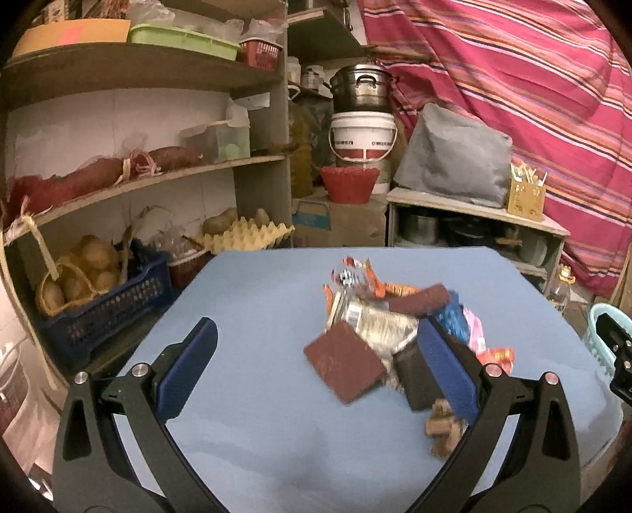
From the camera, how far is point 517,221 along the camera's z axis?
0.63m

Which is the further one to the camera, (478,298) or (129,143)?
(129,143)

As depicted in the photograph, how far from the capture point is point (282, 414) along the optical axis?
20.7cm

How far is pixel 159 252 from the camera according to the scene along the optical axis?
0.48m

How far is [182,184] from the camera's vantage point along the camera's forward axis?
28.30 inches

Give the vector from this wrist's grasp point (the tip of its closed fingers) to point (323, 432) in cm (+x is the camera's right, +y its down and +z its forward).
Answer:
(0.8, 13.9, 5.7)

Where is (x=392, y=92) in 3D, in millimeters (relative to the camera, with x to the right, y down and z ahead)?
(389, -805, 1002)

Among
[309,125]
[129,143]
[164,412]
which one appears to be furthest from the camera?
[309,125]

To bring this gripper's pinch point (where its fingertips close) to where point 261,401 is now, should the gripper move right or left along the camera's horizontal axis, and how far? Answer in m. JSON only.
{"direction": "left", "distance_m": 0.058}

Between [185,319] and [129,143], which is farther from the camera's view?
[129,143]

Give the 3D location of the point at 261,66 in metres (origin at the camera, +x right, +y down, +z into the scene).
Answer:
(-0.171, -0.583, 0.591)

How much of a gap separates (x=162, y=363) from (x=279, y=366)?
0.736 feet

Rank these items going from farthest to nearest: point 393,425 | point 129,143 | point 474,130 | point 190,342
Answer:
point 474,130, point 129,143, point 393,425, point 190,342

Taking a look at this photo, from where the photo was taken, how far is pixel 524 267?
70.1 centimetres

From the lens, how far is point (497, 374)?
0.06 m

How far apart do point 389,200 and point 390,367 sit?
681mm

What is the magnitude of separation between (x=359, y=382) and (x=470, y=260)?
424 millimetres

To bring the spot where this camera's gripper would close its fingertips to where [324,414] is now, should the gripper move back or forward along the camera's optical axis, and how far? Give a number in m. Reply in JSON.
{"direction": "forward", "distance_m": 0.076}

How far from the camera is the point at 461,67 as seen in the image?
0.75m

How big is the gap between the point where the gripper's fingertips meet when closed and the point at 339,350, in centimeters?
14.6

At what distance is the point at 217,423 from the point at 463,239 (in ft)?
3.15

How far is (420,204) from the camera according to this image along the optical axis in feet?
2.53

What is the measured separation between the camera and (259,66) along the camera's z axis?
58.2 centimetres

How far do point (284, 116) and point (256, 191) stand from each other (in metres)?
0.31

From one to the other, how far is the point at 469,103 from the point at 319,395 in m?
1.28

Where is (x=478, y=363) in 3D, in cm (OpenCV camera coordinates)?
(5.8, 4.0, 6.6)

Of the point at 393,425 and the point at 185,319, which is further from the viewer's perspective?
the point at 185,319
